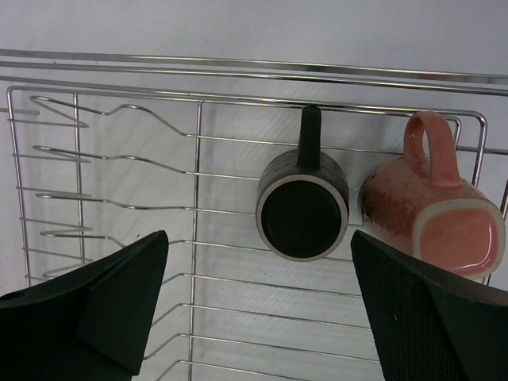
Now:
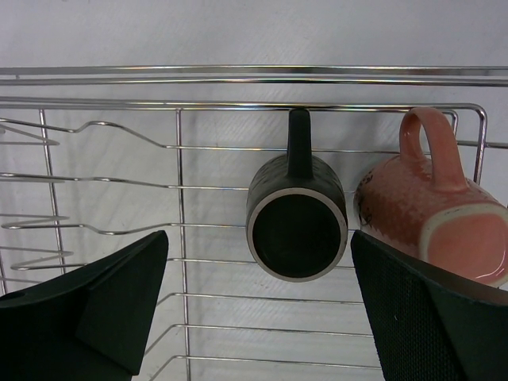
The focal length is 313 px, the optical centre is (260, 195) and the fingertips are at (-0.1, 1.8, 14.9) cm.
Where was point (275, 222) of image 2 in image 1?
[283, 205]
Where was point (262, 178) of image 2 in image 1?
[273, 167]
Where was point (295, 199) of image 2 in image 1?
[302, 185]
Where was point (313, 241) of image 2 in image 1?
[316, 225]
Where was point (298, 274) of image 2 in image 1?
[300, 254]
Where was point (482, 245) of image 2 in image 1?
[471, 237]
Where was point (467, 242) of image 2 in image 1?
[457, 233]
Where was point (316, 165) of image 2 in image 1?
[324, 159]
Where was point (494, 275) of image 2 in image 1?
[481, 265]
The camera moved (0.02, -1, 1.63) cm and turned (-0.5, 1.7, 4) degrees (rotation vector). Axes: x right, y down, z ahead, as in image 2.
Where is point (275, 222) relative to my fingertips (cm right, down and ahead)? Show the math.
Same point in image 1: (283, 205)
Lens distortion: small
With the camera's turn undone = (283, 205) rotated by (0.5, -1.7, -4) degrees = (274, 201)
Parallax in y = 201 − 222 = -21 px
Pixels from centre = 201 − 195 = 6 px
Depth = (focal length × move down − pixels from centre × move ahead) ÷ parallax = (313 × (-1) − 6 × 1.63) ÷ (-21) = (-313 − 9.78) ÷ (-21) = -322.78 ÷ (-21) = 15.4 cm
Right of the camera = (x − centre x) × depth ÷ focal length = (275 − 260) × 15.4 ÷ 313 = 0.7 cm
Down from the camera = (y − centre y) × depth ÷ focal length = (222 − 195) × 15.4 ÷ 313 = 1.3 cm
Offset = (right, down, depth) − fingertips = (0.7, 1.3, 15.4) − (-0.1, 1.8, 14.9) = (0.8, -0.5, 0.5) cm
Between the fingers? maybe
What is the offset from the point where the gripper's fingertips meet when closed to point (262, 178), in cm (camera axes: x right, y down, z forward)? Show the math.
Same point in image 1: (273, 167)
Lens distortion: small
With the camera's turn undone = (273, 167) rotated by (0.5, -1.7, -4) degrees = (262, 164)
Parallax in y = 164 − 178 = -14 px
Pixels from centre = 164 − 195 = -31 px
Depth = (focal length × move down − pixels from centre × move ahead) ÷ parallax = (313 × (-1) − (-31) × 1.63) ÷ (-14) = (-313 − (-50.53)) ÷ (-14) = -262.47 ÷ (-14) = 18.7 cm
Right of the camera = (x − centre x) × depth ÷ focal length = (262 − 260) × 18.7 ÷ 313 = 0.1 cm
Down from the camera = (y − centre y) × depth ÷ focal length = (178 − 195) × 18.7 ÷ 313 = -1.0 cm
Offset = (right, down, depth) − fingertips = (0.1, -1.0, 18.7) − (-0.1, 1.8, 14.9) = (0.2, -2.8, 3.8) cm
Between the fingers? no
